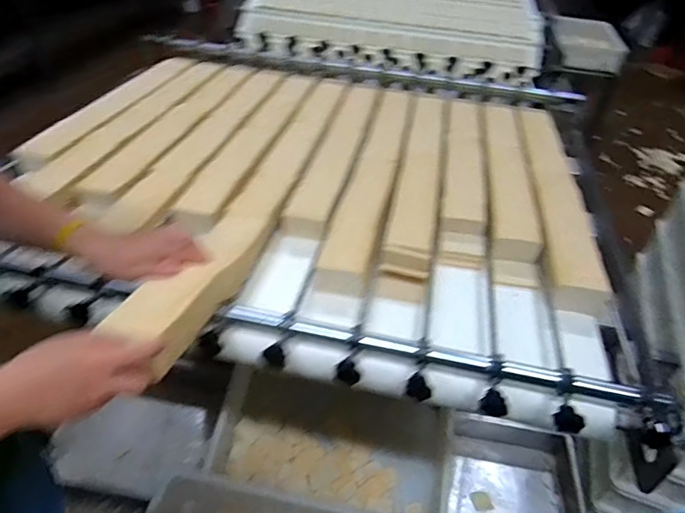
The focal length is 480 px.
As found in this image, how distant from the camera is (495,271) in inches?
32.10

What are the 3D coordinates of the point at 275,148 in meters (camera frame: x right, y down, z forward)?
(-0.142, -0.231, 1.006)

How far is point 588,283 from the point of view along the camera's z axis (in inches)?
28.39

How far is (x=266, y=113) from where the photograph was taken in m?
1.13

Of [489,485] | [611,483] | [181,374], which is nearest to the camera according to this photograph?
[611,483]

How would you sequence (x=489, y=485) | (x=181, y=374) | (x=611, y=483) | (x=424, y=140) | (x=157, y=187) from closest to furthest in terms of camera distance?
(x=157, y=187)
(x=424, y=140)
(x=611, y=483)
(x=489, y=485)
(x=181, y=374)

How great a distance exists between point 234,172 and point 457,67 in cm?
78.8

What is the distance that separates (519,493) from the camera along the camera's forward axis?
1472 millimetres

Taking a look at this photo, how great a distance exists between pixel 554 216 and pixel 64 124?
1.01 metres

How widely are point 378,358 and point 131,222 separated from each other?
0.57m

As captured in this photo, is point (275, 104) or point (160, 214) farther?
point (275, 104)

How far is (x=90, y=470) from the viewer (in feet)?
4.63

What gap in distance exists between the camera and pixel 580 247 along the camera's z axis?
0.77m

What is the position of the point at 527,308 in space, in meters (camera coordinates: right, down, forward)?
(0.297, 0.083, 0.762)

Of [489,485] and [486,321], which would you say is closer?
[486,321]

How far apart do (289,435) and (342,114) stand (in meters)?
0.97

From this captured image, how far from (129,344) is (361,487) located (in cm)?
106.7

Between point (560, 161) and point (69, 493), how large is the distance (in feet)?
5.06

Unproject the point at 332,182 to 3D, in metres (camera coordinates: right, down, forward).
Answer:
(-0.018, -0.140, 0.884)

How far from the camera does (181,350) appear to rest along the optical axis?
588mm

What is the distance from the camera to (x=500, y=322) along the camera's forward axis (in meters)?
0.79

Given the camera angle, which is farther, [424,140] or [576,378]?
[424,140]

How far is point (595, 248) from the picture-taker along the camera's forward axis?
756mm
